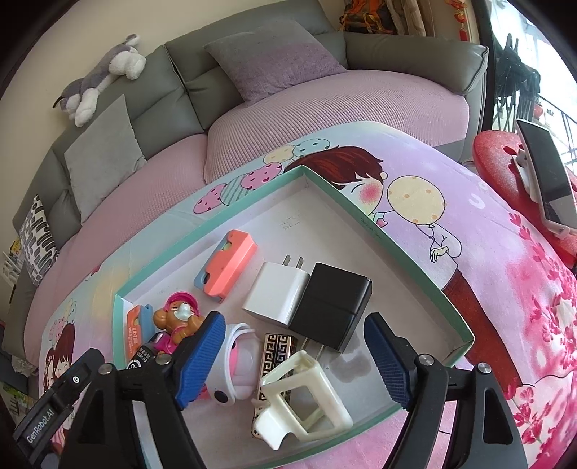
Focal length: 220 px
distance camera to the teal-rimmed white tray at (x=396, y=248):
14.9 cm
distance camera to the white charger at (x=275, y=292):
15.8 cm
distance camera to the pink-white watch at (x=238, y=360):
14.3 cm
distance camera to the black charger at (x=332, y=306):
13.8 cm
